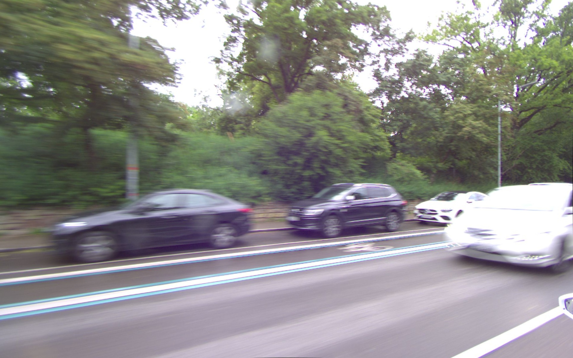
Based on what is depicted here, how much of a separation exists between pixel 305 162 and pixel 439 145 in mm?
12476

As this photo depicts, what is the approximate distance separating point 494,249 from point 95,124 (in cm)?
1170

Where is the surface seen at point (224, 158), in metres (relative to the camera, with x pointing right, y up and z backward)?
(-3.03, 1.03, -13.89)

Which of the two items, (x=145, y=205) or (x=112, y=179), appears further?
(x=112, y=179)

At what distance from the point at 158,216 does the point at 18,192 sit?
5.14 metres

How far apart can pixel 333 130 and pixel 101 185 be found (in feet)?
28.7

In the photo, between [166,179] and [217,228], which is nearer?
[217,228]

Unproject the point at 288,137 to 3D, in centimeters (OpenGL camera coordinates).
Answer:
(1, 174, -1215)

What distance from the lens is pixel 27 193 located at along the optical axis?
8.41 m

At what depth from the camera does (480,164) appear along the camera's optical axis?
2369 cm

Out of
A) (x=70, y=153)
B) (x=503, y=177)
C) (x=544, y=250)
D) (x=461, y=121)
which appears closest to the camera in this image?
(x=544, y=250)

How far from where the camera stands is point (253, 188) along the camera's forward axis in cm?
1189

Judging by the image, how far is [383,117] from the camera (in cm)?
1952

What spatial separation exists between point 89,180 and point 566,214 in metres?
12.2

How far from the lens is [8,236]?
792cm

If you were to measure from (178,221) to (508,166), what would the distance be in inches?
1160

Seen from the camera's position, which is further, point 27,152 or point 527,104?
point 527,104

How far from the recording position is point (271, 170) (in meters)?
12.7

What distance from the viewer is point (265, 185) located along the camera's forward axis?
40.8ft

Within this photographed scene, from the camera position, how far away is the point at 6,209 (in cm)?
825

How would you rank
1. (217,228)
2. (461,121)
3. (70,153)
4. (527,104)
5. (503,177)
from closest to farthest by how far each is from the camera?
1. (217,228)
2. (70,153)
3. (461,121)
4. (527,104)
5. (503,177)

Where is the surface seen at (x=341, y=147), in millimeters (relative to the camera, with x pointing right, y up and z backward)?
(2246, 1356, -12380)

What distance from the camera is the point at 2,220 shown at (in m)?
8.19
